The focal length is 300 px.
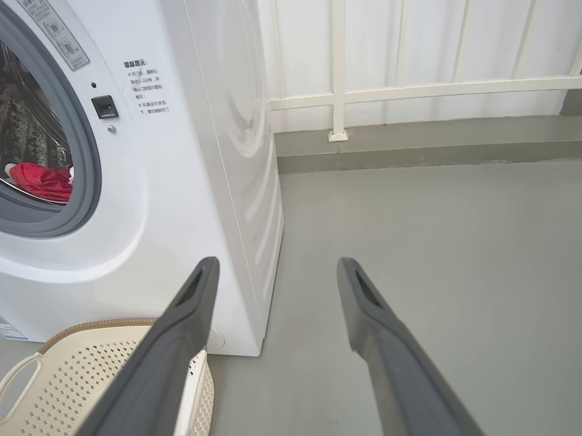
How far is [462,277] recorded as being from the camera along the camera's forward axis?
0.650 m

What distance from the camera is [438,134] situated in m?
1.084

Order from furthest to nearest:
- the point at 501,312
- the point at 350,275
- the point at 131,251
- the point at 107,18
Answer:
1. the point at 501,312
2. the point at 131,251
3. the point at 107,18
4. the point at 350,275

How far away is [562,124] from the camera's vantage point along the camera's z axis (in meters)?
1.048

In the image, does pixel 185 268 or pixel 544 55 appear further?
pixel 544 55

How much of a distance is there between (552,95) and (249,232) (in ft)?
4.176

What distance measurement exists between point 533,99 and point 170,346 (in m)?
1.453

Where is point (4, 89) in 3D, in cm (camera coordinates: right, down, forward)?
(-52.8, -23.8, 48.7)

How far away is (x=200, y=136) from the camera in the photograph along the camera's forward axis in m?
0.289

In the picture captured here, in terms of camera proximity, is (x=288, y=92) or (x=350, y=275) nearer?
(x=350, y=275)

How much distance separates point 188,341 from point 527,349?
633 millimetres

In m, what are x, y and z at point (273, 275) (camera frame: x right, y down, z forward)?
(-0.041, 0.129, 0.658)

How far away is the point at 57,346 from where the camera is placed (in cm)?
44.4

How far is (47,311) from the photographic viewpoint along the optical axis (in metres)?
0.491

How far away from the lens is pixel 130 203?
35.2 centimetres

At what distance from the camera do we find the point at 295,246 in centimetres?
78.2

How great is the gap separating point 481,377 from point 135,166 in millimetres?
589

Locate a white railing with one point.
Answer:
[426,87]
